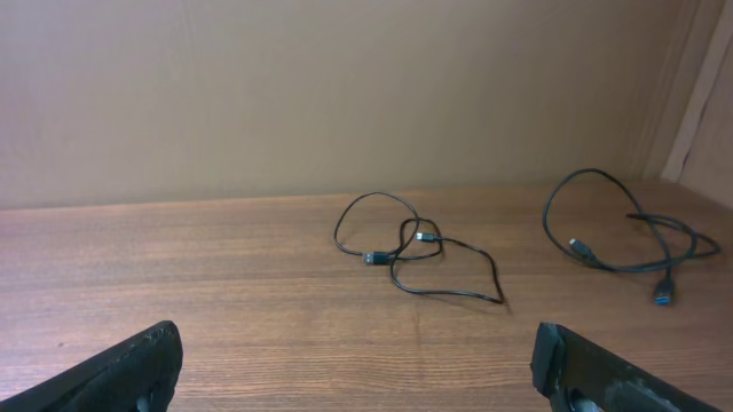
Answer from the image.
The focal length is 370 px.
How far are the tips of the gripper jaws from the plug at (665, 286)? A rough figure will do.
About 17 in.
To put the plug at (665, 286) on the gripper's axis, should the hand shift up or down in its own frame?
Down.
